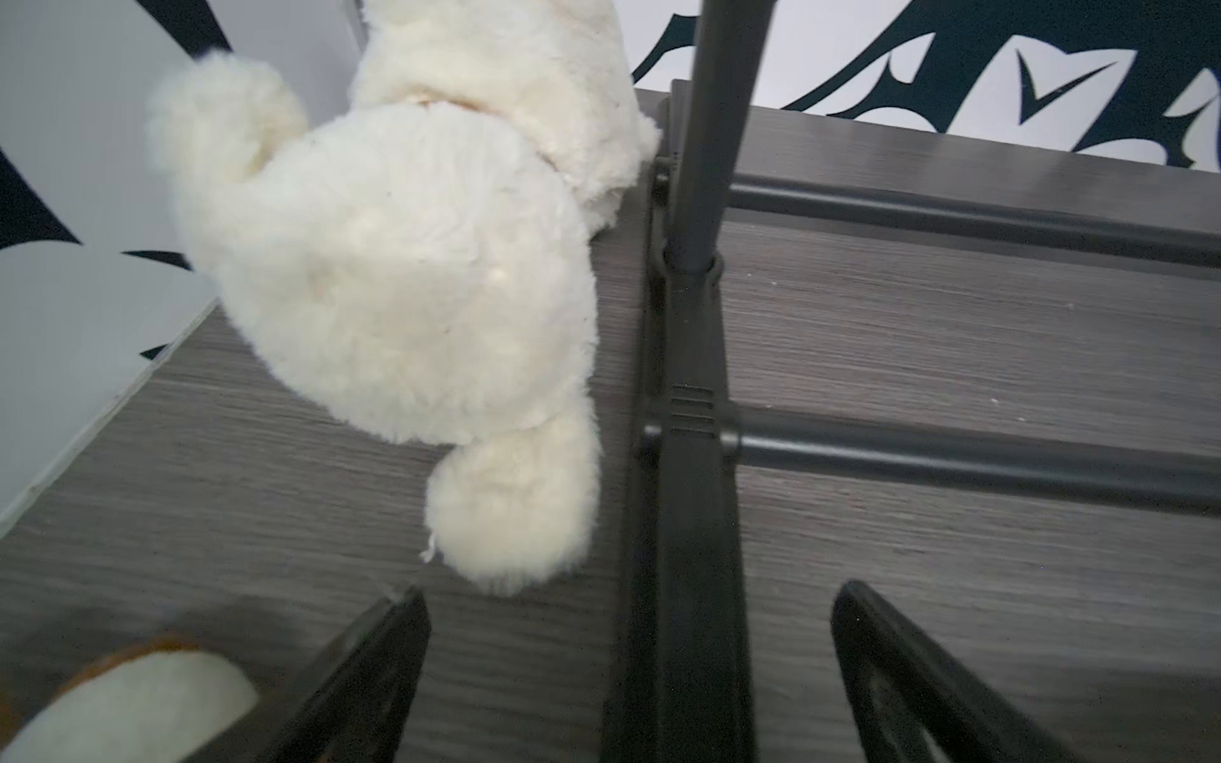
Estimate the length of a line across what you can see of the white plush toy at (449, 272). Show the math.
Actual size ≈ 19.1 cm
Edge pixels: (368, 37), (555, 574)
Size in pixels = √((555 - 368)² + (574 - 37)²) = 569 px
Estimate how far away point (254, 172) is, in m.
0.10
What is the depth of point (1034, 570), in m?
0.16
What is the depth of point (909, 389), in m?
0.21
